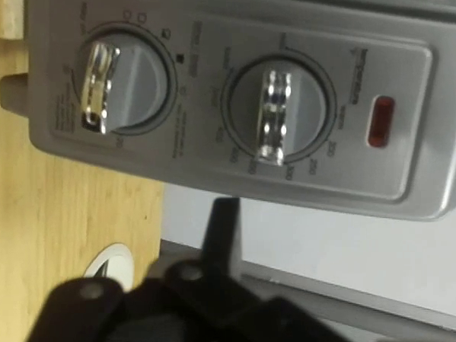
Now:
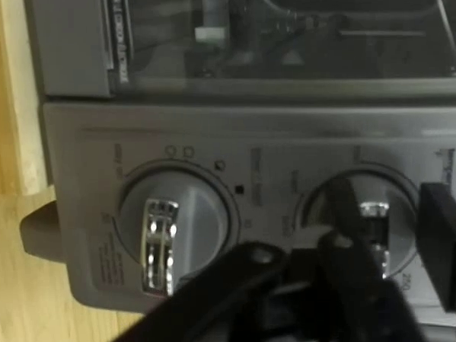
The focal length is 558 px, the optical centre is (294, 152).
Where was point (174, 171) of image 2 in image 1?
[128, 34]
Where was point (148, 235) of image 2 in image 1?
[95, 78]
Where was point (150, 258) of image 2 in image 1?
[93, 97]
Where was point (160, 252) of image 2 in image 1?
[102, 93]
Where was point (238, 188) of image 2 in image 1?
[179, 57]
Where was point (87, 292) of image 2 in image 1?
[42, 137]
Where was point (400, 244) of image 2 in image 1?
[307, 126]
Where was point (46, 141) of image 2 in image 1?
out of view
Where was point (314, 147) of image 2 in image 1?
[247, 29]
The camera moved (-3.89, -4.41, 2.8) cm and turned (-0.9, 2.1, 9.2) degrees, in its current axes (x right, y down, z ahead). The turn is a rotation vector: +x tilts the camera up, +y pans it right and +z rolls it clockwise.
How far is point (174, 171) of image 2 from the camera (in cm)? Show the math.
In image 1: (128, 34)
Lens distortion: small
Corrected for the turn = (128, 34) rotated by (0.9, -2.1, -9.2) degrees = (87, 54)
Parallax in y = 54 - 171 = -117 px
Pixels from centre = 54 - 152 = -98 px
Depth = (focal length · move down - pixels from centre · move ahead) / parallax = (558 · (-4.41) - (-98) · 2.8) / (-117) = (-2460.78 - (-274.4)) / (-117) = -2186.38 / (-117) = 18.7 cm
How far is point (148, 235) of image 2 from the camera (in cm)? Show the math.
In image 1: (95, 78)
Lens distortion: small
Corrected for the turn = (95, 78) rotated by (0.9, -2.1, -9.2) degrees = (61, 103)
Parallax in y = 103 - 235 = -132 px
Pixels from centre = 103 - 152 = -49 px
Depth = (focal length · move down - pixels from centre · move ahead) / parallax = (558 · (-4.41) - (-49) · 2.8) / (-132) = (-2460.78 - (-137.2)) / (-132) = -2323.58 / (-132) = 17.6 cm
